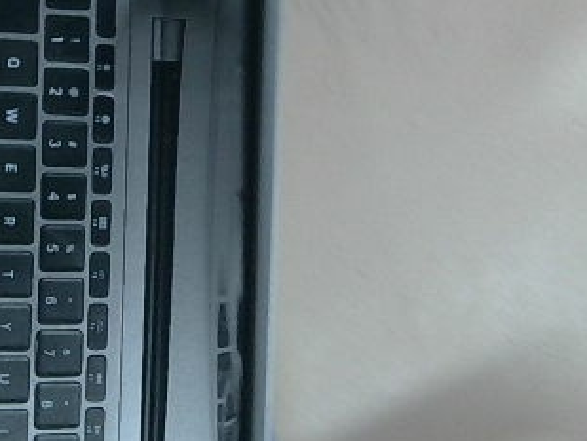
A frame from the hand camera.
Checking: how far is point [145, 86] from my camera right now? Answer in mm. The depth is 307 millimeters.
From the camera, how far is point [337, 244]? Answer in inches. Roughly 15.9 inches from the viewpoint.
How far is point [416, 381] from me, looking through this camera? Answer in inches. 16.8 inches from the camera.
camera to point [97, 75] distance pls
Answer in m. I'd estimate 0.301 meters.
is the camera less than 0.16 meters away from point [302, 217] no
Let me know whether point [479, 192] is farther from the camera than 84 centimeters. no
